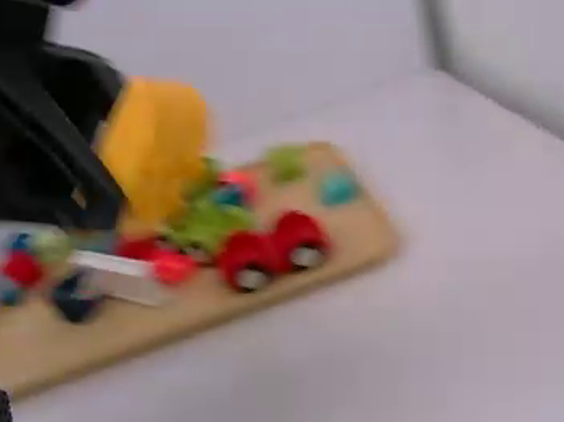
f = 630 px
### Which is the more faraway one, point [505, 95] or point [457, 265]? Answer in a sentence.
In this photo, of point [505, 95] and point [457, 265], the more distant one is point [505, 95].

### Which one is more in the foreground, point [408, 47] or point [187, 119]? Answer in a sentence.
Of point [408, 47] and point [187, 119], nearest the camera position is point [187, 119].

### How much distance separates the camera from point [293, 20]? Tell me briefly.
The camera depth at point [293, 20] is 803 millimetres.

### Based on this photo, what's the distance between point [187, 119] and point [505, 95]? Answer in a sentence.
Taking depth into account, point [187, 119] and point [505, 95] are 596 millimetres apart.

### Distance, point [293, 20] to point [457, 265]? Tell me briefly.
The 3D distance between point [293, 20] and point [457, 265] comes to 452 millimetres.

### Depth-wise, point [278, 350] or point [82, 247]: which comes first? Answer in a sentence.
Between point [278, 350] and point [82, 247], the one closer to the camera is point [278, 350].

